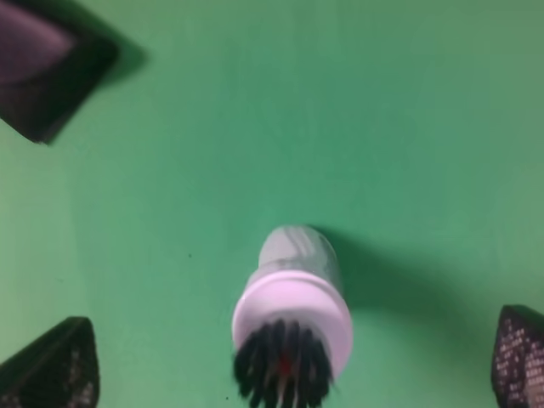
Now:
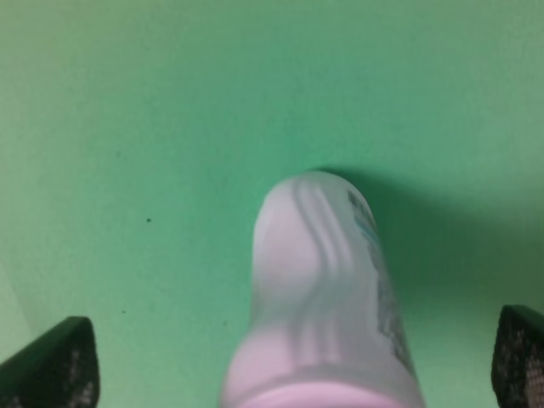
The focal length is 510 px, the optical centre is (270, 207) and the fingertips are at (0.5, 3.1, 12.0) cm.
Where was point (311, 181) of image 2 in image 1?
[299, 227]
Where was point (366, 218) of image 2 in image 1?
[332, 251]
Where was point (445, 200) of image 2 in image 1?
[384, 251]
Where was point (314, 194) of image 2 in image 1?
[298, 230]
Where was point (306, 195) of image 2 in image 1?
[295, 230]
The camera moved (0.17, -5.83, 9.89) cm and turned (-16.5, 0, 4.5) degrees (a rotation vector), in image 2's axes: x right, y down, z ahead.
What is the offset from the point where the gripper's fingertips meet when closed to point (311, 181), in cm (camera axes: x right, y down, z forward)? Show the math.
In image 1: (299, 227)
Lens distortion: small
Corrected for the turn = (299, 227) rotated by (16.5, 0, -4.5) degrees = (296, 75)
Parallax in y = 75 - 181 = -106 px
Pixels from centre = 75 - 207 = -132 px
Depth = (focal length * move down - pixels from centre * move ahead) / parallax = (510 * (-5.83) - (-132) * 9.89) / (-106) = (-2973.3 - (-1305.48)) / (-106) = -1667.82 / (-106) = 15.7 cm
Right of the camera = (x - centre x) * depth / focal length = (311 - 270) * 15.7 / 510 = 1.3 cm
Down from the camera = (y - centre y) * depth / focal length = (181 - 207) * 15.7 / 510 = -0.8 cm
From the fingertips = (right, down, depth) - fingertips = (1.3, -0.8, 15.7) - (0.5, 3.1, 12.0) = (0.8, -3.9, 3.7) cm
Would closing now pinch that exact spot? no
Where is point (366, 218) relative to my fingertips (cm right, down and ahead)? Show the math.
In image 1: (332, 251)
Lens distortion: small
Corrected for the turn = (332, 251) rotated by (16.5, 0, -4.5) degrees = (331, 98)
Parallax in y = 98 - 218 = -120 px
Pixels from centre = 98 - 207 = -109 px
Depth = (focal length * move down - pixels from centre * move ahead) / parallax = (510 * (-5.83) - (-109) * 9.89) / (-120) = (-2973.3 - (-1078.01)) / (-120) = -1895.29 / (-120) = 15.8 cm
Right of the camera = (x - centre x) * depth / focal length = (366 - 270) * 15.8 / 510 = 3.0 cm
Down from the camera = (y - centre y) * depth / focal length = (218 - 207) * 15.8 / 510 = 0.3 cm
From the fingertips = (right, down, depth) - fingertips = (3.0, 0.3, 15.8) - (0.5, 3.1, 12.0) = (2.5, -2.8, 3.8) cm
Would closing now pinch that exact spot? no
